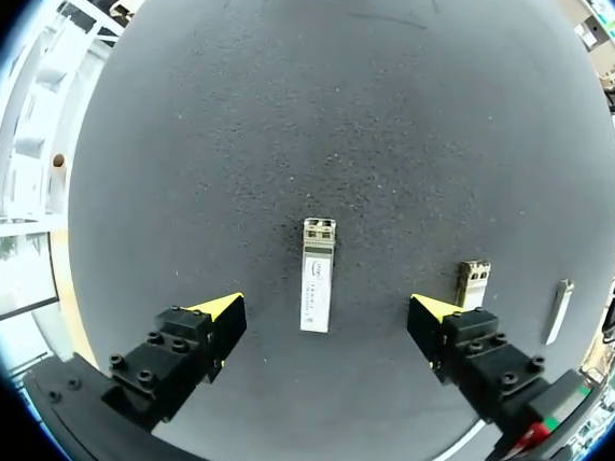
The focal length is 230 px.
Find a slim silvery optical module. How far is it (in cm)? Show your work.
Location: (319, 231)
Edge pixels: (301, 274), (330, 275)
Apparent size = √((330 - 301)² + (275 - 274)²) = 29 px
True size ≈ 1.4 cm
Distance from the camera = focal length × true size / apparent size = 230 × 1.4 / 29 = 11.1 cm
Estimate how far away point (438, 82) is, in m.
0.105
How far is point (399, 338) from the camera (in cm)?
10.7
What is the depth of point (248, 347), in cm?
11.1
